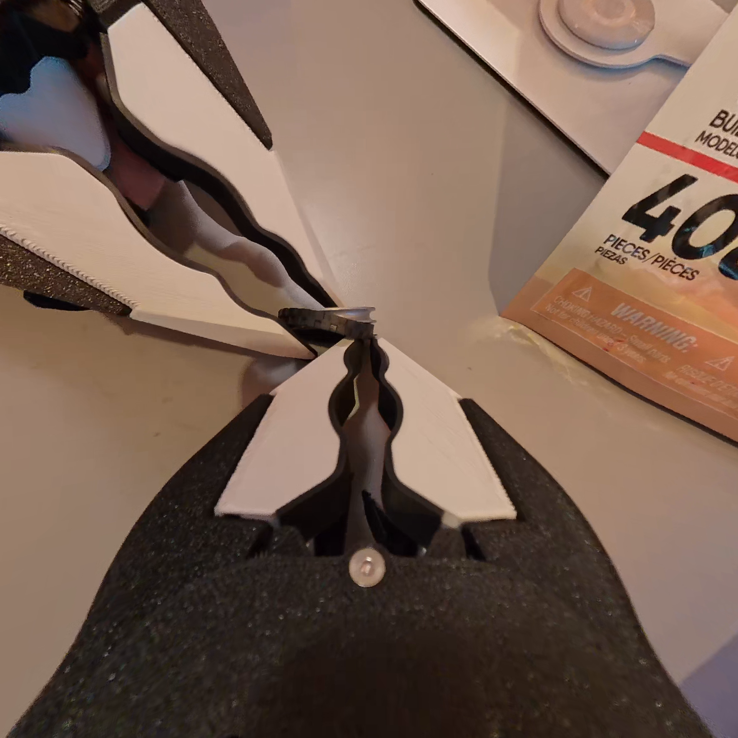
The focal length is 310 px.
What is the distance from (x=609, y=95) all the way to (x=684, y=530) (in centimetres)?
25.2

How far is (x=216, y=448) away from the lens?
77 millimetres

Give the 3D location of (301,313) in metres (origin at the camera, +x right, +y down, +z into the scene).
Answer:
(-0.027, -0.023, 0.125)

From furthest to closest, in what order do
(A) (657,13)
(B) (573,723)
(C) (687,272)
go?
(A) (657,13)
(C) (687,272)
(B) (573,723)

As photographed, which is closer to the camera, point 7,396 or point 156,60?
point 156,60

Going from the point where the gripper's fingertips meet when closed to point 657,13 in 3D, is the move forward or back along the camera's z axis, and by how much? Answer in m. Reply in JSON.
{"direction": "forward", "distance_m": 0.054}

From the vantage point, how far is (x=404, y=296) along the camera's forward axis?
165 millimetres

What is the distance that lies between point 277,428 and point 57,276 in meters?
0.069

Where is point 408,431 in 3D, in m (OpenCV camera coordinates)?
(0.011, 0.017, 0.083)

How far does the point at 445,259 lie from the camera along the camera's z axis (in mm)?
170

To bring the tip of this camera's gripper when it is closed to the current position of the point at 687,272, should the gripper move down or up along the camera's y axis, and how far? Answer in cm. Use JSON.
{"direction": "up", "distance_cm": 1.9}

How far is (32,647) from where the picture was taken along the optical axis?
0.409ft

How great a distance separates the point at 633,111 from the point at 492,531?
10.68 inches

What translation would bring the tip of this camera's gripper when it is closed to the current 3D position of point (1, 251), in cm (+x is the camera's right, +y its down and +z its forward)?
(-8.9, -1.3, -7.8)

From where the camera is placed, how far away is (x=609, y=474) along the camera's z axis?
14.9cm

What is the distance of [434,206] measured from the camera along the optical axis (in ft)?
0.581

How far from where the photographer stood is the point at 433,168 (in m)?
0.182

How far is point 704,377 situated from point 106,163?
0.241 metres

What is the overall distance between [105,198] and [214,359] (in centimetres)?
8.2

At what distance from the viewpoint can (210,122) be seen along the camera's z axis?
0.298 ft

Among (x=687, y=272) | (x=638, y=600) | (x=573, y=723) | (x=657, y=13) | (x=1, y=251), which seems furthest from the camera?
(x=657, y=13)

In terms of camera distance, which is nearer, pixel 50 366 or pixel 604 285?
pixel 604 285

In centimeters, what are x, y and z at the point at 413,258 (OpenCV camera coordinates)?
(2.5, -6.1, 17.0)

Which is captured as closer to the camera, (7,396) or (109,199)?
(109,199)

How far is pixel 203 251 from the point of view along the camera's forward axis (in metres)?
0.165

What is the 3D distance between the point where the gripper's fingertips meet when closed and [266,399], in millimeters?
71

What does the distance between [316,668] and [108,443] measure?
152mm
